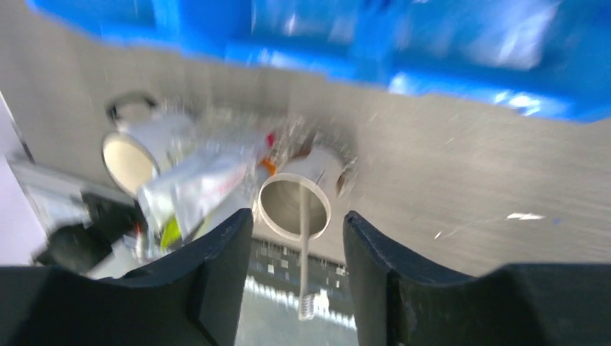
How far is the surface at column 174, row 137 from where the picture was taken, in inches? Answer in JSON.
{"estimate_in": 12.9}
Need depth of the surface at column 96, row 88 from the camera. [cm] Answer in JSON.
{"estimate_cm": 45.2}
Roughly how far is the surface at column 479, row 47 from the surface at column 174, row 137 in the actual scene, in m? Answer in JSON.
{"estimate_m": 0.299}
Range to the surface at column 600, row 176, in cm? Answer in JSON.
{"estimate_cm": 27.9}
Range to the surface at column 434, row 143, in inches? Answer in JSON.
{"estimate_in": 12.5}
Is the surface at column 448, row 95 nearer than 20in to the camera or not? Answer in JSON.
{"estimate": true}
